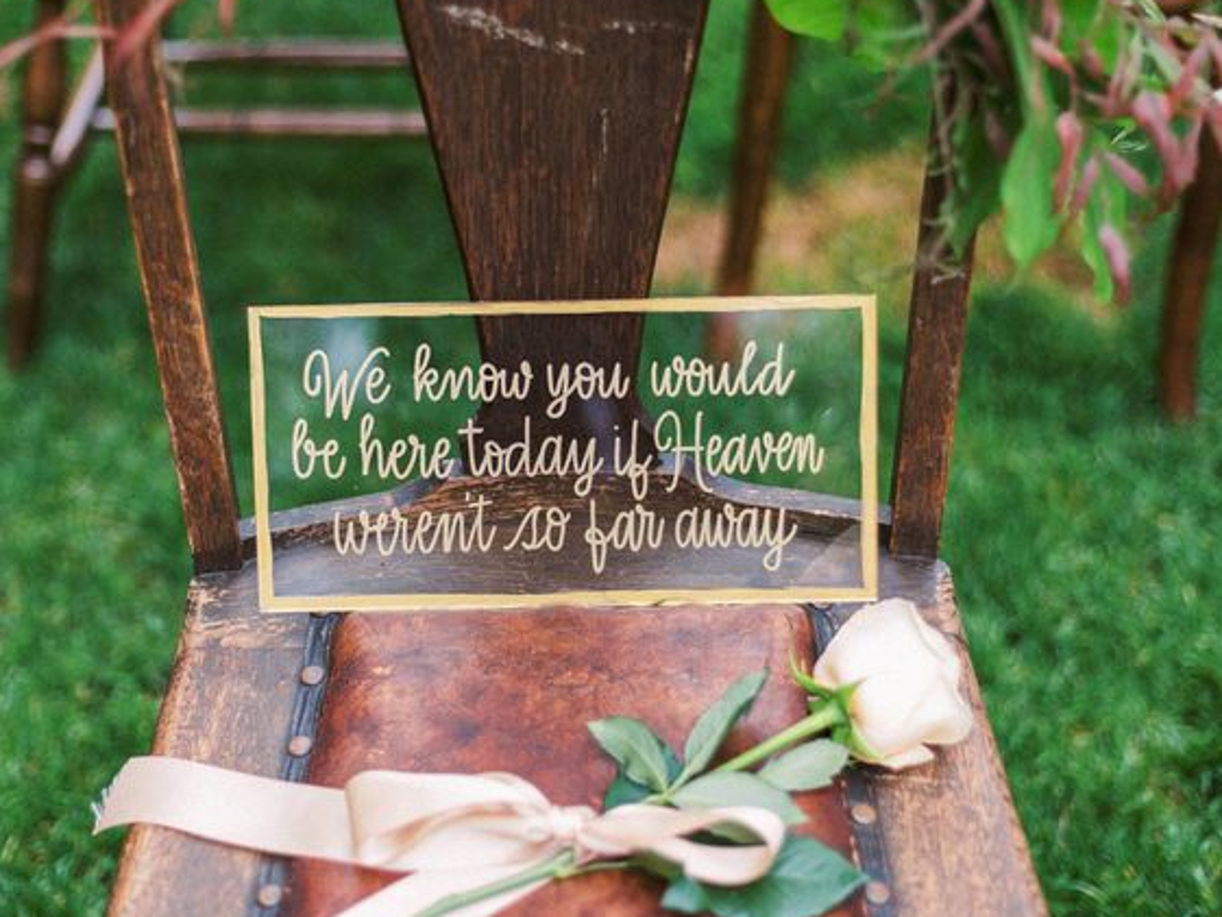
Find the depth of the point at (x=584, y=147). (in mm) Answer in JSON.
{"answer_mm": 1261}

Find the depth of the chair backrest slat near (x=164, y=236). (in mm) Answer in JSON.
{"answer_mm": 1268}

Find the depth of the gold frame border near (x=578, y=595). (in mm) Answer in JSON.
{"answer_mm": 1330}

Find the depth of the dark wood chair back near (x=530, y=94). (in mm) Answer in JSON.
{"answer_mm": 1249}

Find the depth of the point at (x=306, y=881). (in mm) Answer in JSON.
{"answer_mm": 1219}

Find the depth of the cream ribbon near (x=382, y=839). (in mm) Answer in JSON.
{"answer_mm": 1208}

